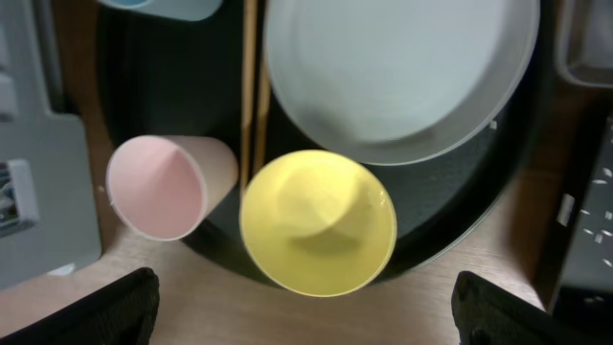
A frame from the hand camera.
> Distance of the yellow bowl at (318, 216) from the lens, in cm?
28.3cm.
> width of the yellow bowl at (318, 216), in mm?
Approximately 119mm.
